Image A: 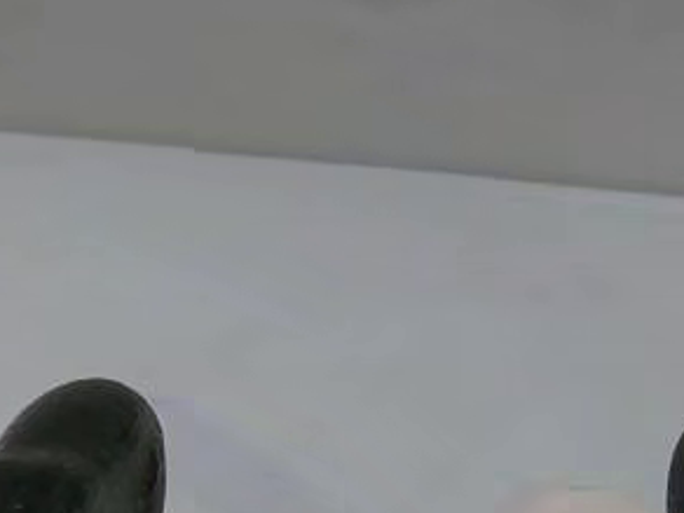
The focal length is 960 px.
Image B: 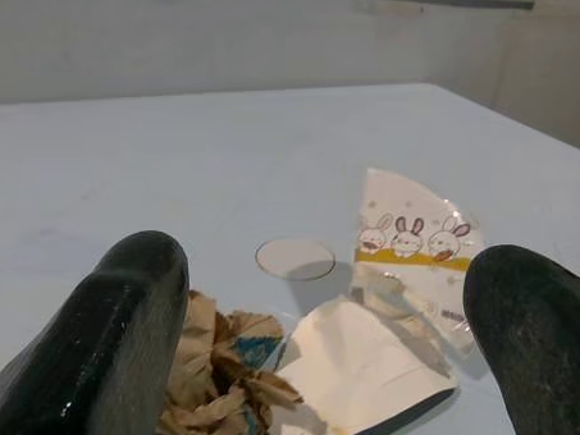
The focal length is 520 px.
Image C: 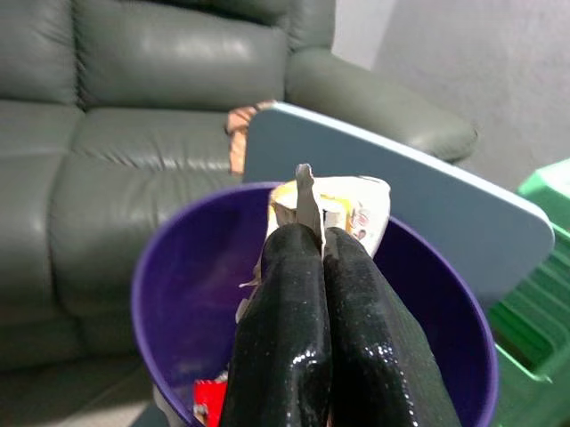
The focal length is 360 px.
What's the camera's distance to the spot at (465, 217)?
Around 40.3 centimeters.

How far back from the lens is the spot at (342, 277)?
It's 7.1 centimeters away.

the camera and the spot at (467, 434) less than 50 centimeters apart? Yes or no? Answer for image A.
yes

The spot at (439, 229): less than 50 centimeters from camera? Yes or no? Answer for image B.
yes

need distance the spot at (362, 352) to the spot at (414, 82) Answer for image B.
It's about 65.5 centimeters.

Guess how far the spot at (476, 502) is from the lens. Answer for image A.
Roughly 30.6 centimeters.

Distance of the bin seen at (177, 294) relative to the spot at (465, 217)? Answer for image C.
I get 31.7 centimeters.

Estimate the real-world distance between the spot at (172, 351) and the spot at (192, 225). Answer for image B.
Best guess: 25.8 centimeters.

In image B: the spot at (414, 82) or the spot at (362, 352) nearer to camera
That's the spot at (362, 352).

